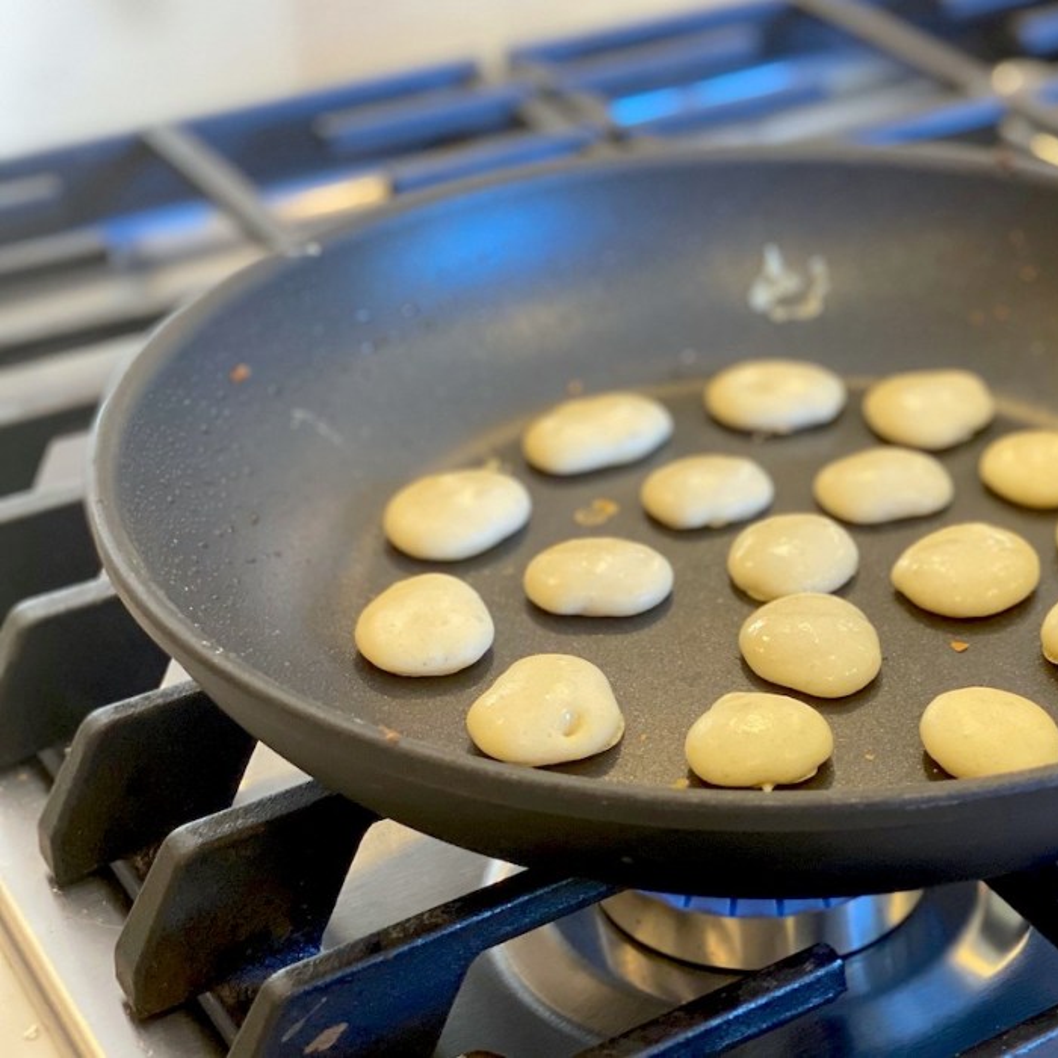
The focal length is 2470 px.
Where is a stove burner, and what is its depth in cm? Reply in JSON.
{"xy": [754, 925], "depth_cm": 51.4}
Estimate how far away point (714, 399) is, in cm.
68.0
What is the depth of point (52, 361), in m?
0.702
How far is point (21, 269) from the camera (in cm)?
75.8
